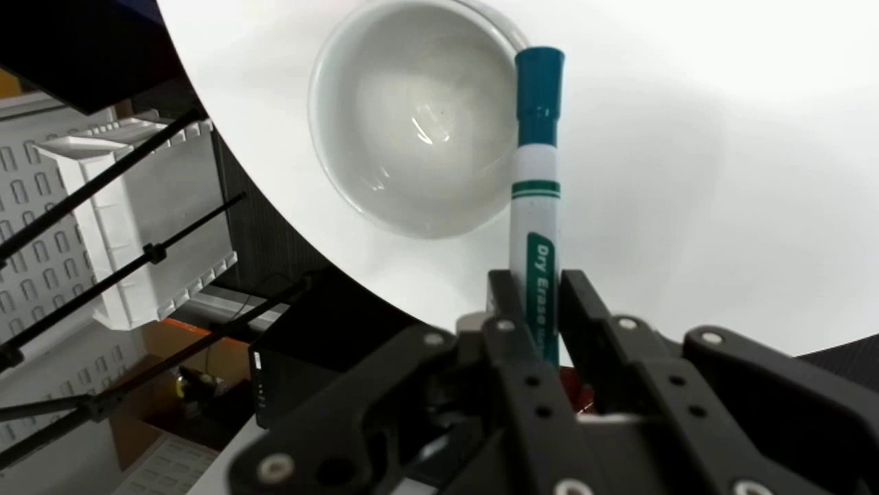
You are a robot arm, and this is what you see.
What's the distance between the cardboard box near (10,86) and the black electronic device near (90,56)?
0.447 meters.

